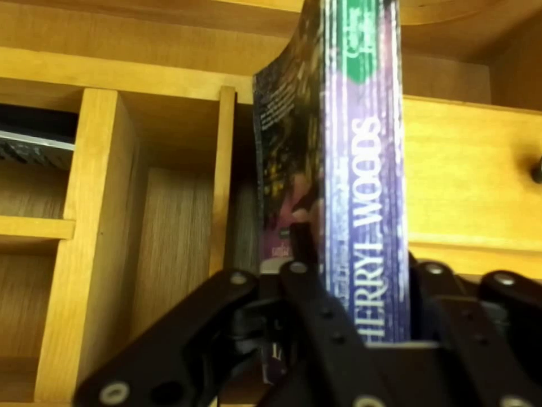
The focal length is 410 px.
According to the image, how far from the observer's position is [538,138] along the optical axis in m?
0.236

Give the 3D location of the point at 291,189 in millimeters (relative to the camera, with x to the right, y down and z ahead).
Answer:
(8, -6, 177)

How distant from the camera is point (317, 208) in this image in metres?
0.139

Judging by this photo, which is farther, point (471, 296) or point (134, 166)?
point (134, 166)

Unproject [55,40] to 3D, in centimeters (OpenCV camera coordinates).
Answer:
(-19.4, -14.6, 36.9)

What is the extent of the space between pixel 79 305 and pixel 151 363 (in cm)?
12.9

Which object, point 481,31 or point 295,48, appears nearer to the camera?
point 295,48

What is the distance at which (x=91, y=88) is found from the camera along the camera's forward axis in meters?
0.222

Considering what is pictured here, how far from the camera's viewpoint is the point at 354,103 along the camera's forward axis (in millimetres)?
140

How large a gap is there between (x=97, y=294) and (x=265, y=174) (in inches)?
4.23

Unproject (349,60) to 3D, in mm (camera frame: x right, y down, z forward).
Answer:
(27, -49, 141)

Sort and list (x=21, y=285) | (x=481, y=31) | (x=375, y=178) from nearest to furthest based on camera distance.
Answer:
(x=375, y=178)
(x=21, y=285)
(x=481, y=31)

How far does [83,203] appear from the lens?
0.208 meters

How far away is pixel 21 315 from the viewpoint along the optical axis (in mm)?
317

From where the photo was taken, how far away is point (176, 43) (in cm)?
38.9

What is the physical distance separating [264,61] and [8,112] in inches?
9.14

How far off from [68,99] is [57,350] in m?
0.136

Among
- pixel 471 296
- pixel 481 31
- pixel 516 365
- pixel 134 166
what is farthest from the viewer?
pixel 481 31

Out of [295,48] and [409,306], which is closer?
[409,306]

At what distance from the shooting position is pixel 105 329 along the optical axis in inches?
9.36

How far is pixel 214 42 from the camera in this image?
1.295 ft

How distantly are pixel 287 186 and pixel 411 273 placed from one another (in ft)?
0.228

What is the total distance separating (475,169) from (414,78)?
226 mm
